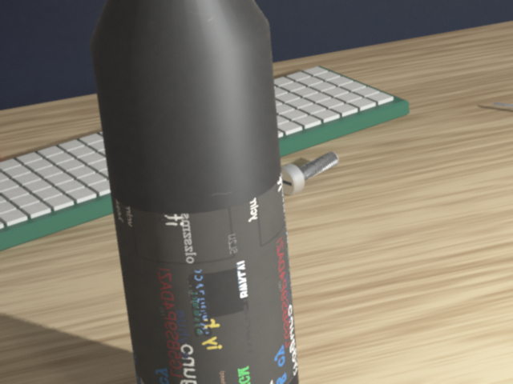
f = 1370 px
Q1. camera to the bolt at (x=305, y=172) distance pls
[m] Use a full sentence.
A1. The distance from the camera to the bolt at (x=305, y=172) is 1.046 m.

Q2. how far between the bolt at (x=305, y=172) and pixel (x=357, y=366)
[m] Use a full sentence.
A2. Measured in 3D, the distance from the bolt at (x=305, y=172) to pixel (x=357, y=366) is 0.261 m.

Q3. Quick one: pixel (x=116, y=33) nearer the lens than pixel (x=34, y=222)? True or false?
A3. True

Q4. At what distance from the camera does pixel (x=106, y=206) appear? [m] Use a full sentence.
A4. The z-distance from the camera to pixel (x=106, y=206) is 1.033 m.

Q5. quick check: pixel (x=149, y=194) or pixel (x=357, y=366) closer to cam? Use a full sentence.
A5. Between pixel (x=149, y=194) and pixel (x=357, y=366), the one that comes first in depth is pixel (x=149, y=194).

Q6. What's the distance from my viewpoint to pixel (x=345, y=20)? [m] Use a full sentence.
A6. Pixel (x=345, y=20) has a depth from the camera of 3.929 m.

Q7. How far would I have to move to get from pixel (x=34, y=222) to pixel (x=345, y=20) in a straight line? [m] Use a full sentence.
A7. Pixel (x=34, y=222) and pixel (x=345, y=20) are 2.998 m apart.

